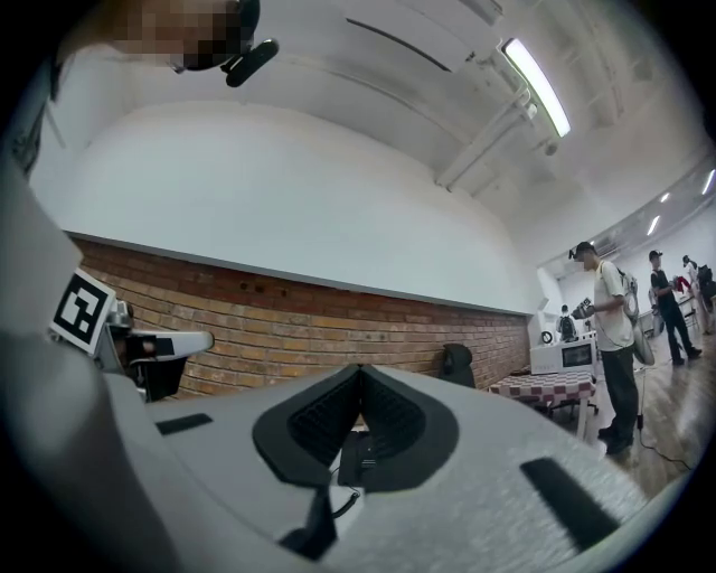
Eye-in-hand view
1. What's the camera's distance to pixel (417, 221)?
45.7 in.
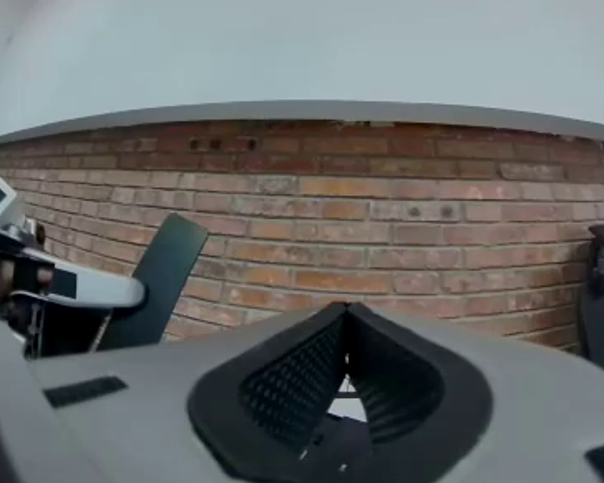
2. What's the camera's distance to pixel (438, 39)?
16.9 in.
